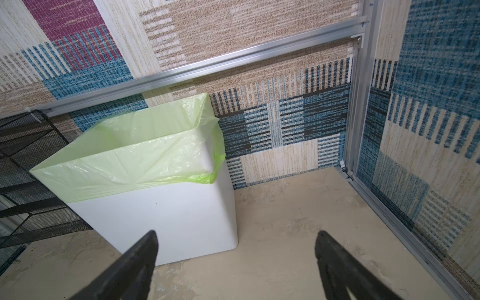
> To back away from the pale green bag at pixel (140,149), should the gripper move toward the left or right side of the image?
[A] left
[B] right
B
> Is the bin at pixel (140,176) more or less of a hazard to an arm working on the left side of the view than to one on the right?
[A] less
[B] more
B
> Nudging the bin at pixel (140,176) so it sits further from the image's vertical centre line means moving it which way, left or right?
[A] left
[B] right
A
